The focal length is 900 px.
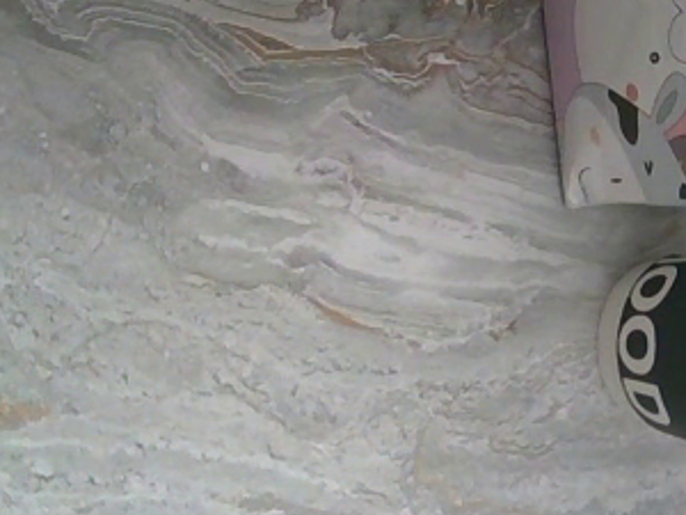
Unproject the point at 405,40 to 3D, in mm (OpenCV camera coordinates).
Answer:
(20, -67, 277)

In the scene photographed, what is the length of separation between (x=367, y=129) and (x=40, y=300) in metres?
0.103

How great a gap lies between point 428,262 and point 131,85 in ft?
0.336

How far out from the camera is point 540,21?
301mm

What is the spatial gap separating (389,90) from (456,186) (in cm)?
3.8

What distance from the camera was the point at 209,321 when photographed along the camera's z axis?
25.0cm

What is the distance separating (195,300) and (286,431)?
4.6 centimetres

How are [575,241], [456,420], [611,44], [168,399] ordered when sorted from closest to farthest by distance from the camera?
[168,399]
[611,44]
[456,420]
[575,241]

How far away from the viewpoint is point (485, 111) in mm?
291

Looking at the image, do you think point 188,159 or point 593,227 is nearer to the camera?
point 188,159

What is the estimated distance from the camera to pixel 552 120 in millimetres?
304

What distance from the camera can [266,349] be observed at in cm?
25.8

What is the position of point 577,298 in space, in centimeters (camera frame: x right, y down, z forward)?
(8.3, 1.5, 31.1)

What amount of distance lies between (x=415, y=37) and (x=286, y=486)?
0.140 metres

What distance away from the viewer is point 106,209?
237 mm

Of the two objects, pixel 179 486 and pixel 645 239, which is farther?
pixel 645 239

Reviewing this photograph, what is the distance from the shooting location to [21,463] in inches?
9.03

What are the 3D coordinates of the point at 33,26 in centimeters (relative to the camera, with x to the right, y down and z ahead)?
(-7.5, -5.7, 22.9)

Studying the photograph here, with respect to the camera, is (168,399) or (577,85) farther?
(577,85)

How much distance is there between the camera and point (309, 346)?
0.264 metres

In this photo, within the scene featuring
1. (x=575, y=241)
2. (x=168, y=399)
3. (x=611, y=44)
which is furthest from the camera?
(x=575, y=241)

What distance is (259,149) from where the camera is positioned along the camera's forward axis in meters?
0.256

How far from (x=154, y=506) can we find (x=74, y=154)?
0.093 meters
